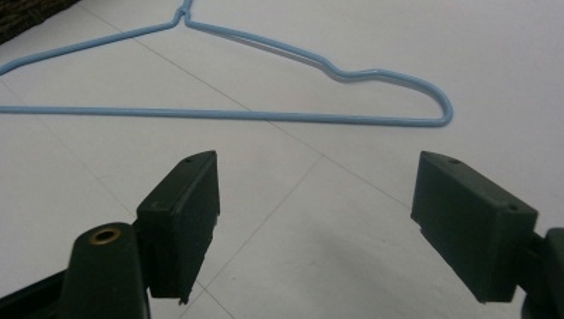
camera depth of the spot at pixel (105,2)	11.2 in
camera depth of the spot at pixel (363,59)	8.4 in
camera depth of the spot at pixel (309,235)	6.0 in
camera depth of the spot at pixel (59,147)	7.8 in
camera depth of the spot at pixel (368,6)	9.7 in
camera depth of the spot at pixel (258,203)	6.4 in
